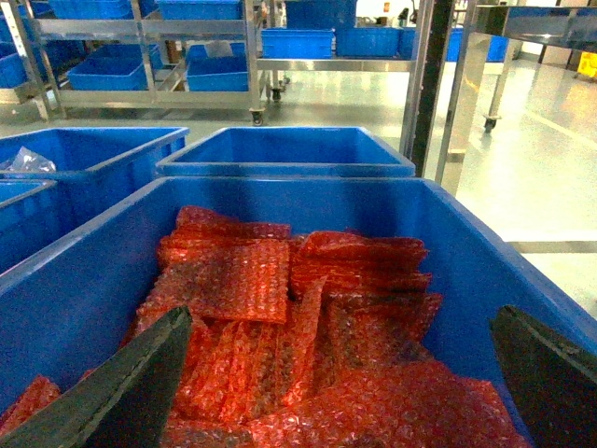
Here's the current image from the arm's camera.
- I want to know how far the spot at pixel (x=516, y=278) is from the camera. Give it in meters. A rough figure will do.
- approximately 0.25m
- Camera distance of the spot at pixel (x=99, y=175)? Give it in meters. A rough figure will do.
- approximately 0.52m
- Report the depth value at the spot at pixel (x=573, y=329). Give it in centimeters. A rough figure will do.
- approximately 19cm
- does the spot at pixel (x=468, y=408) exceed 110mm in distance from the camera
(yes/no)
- yes
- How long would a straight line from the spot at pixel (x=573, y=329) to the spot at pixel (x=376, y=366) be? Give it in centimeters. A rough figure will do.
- approximately 15cm
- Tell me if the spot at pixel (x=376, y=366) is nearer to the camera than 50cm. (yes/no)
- yes
